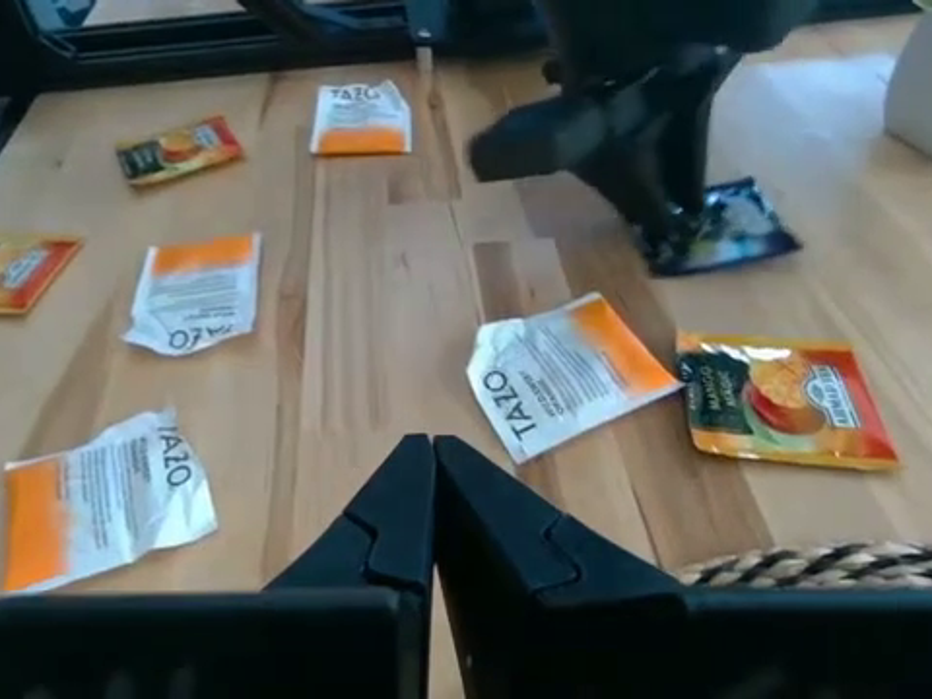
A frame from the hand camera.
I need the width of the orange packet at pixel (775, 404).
0.075 m

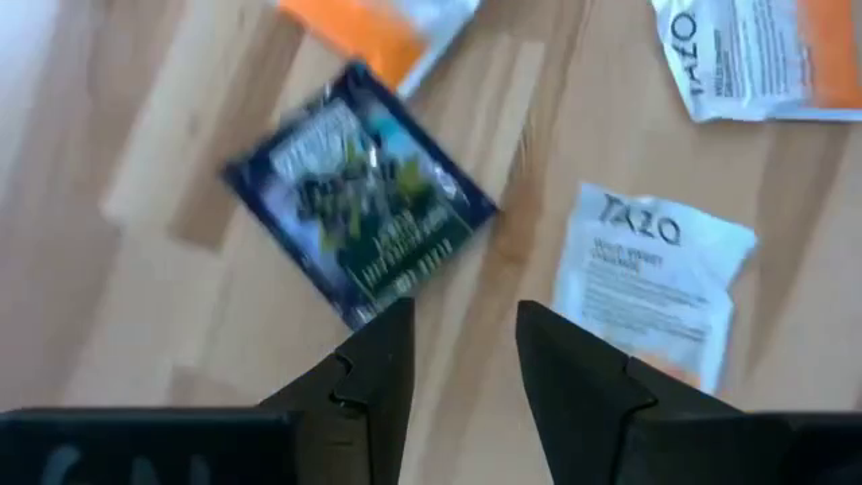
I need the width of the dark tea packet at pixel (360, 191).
0.064 m

